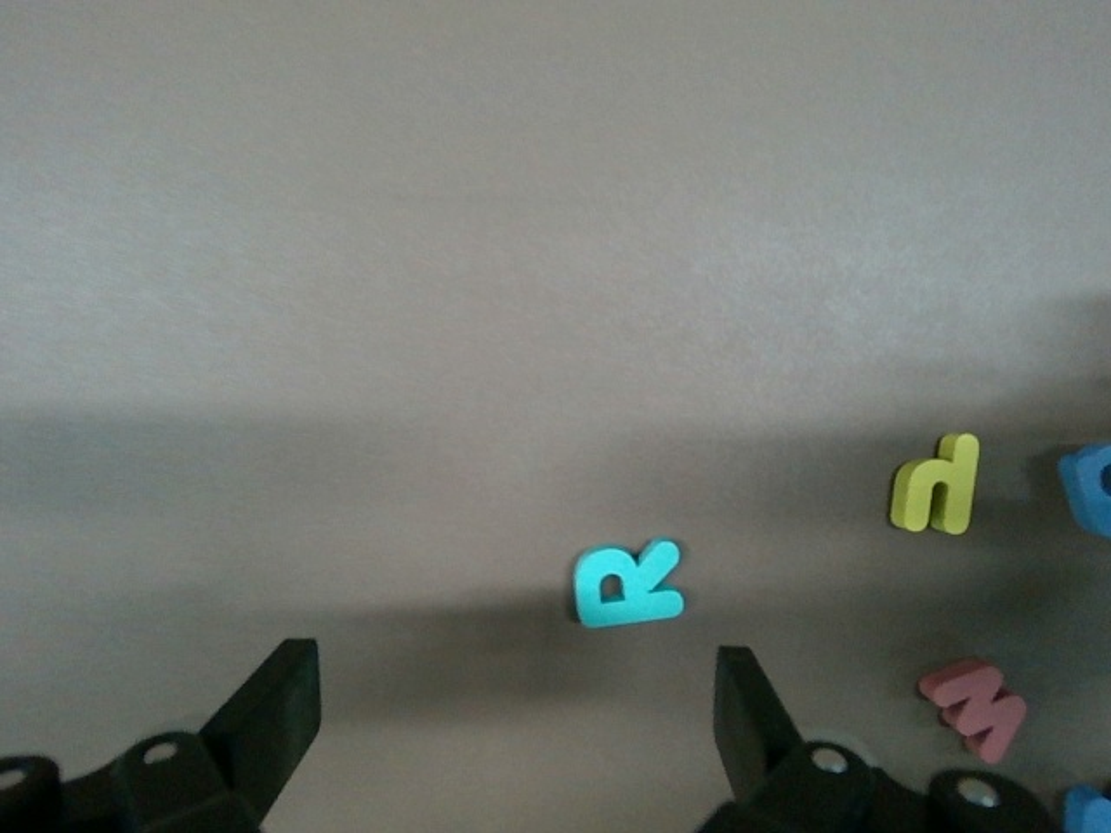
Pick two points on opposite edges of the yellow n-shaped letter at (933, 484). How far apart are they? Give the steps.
True size: about 2.8 cm
Edge pixels: (928, 524), (940, 442)
Size in the image = sqrt((940 - 928)^2 + (524 - 442)^2) = 83 px
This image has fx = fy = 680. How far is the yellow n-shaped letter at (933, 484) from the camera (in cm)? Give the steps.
Depth = focal length * true size / size in the image = 680 * 2.8 / 83 = 22.9 cm
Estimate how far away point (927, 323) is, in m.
0.224
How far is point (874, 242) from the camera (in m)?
0.220
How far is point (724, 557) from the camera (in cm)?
22.4
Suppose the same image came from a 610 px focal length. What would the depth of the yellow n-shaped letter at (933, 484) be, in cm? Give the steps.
Depth = focal length * true size / size in the image = 610 * 2.8 / 83 = 20.6 cm
